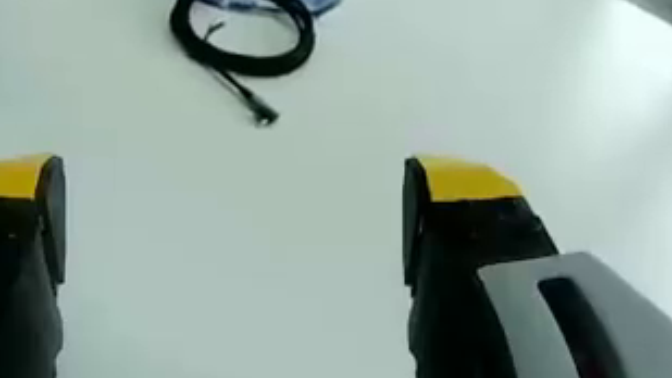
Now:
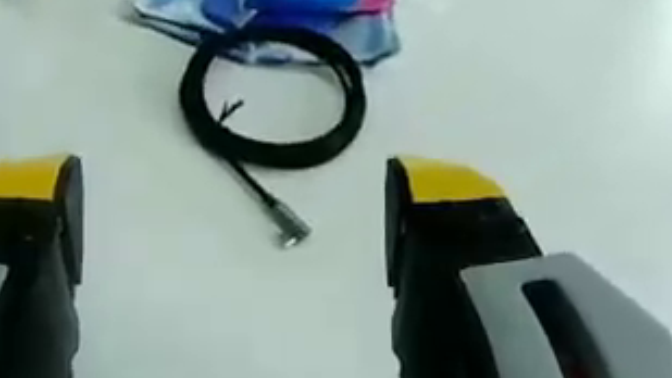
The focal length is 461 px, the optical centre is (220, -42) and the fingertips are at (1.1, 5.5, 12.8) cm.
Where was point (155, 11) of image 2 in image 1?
out of view
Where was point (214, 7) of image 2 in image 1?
out of view
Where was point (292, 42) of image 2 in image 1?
out of view
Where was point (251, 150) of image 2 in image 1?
[228, 61]
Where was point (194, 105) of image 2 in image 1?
[182, 28]
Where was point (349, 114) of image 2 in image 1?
[302, 44]
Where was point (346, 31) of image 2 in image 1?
out of view
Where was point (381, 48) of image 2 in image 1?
[326, 2]
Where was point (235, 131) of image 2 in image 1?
[216, 45]
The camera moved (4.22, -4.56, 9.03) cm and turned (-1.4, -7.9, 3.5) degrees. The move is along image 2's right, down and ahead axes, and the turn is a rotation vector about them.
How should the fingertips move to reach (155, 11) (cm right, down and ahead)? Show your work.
Same point in image 1: out of view, so can't triangulate
Estimated depth ≈ 36.6 cm
Right of the camera = (x - centre x) × depth / focal length = (155 - 220) × 36.6 / 461 = -5.2 cm
Down from the camera = (y - centre y) × depth / focal length = (11 - (-42)) × 36.6 / 461 = 4.2 cm
From the fingertips = (right, down, depth) - fingertips = (-5.2, 4.2, 36.6) - (1.1, 5.5, 12.8) = (-6.3, -1.3, 23.8) cm
Between the fingers? no
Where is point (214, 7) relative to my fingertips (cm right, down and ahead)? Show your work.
Same point in image 1: out of view, so can't triangulate
Estimated depth ≈ 37.8 cm
Right of the camera = (x - centre x) × depth / focal length = (214 - 220) × 37.8 / 461 = -0.5 cm
Down from the camera = (y - centre y) × depth / focal length = (7 - (-42)) × 37.8 / 461 = 4.0 cm
From the fingertips = (right, down, depth) - fingertips = (-0.5, 4.0, 37.8) - (1.1, 5.5, 12.8) = (-1.6, -1.5, 25.0) cm
Between the fingers? no
